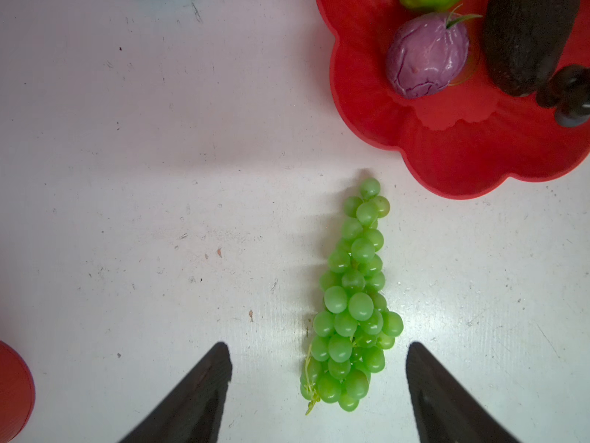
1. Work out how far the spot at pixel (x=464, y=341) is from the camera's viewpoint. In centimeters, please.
I'd estimate 23.8 centimetres.
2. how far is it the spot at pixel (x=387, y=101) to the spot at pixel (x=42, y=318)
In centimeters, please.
It comes to 36.7 centimetres.
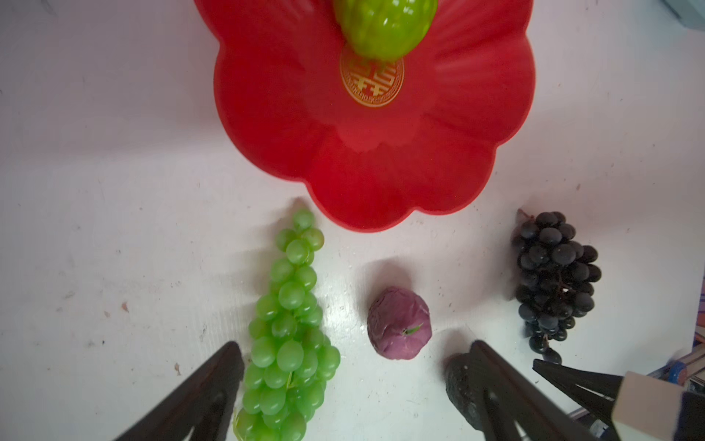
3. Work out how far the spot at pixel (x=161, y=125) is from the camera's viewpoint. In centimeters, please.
I'd estimate 18.1 centimetres.
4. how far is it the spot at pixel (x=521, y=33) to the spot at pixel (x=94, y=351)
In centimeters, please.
It comes to 41.3 centimetres.
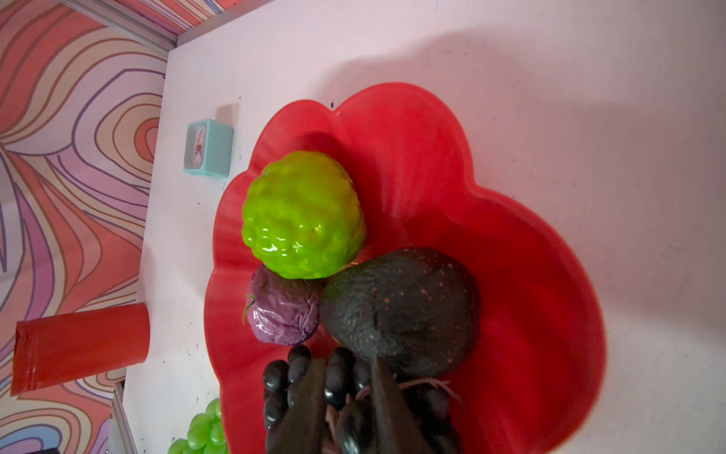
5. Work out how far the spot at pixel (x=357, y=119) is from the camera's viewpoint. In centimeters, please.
I'd estimate 14.8 centimetres.
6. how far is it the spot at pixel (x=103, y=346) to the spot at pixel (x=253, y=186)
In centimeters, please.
It comes to 47.9 centimetres.
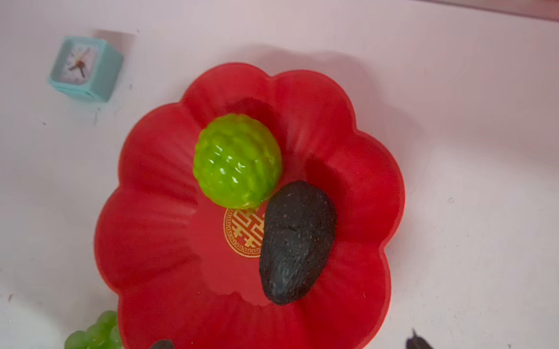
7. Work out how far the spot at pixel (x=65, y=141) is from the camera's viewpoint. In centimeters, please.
I'd estimate 39.1 centimetres.
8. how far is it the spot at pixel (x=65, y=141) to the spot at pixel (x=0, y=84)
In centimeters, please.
It comes to 14.6 centimetres.
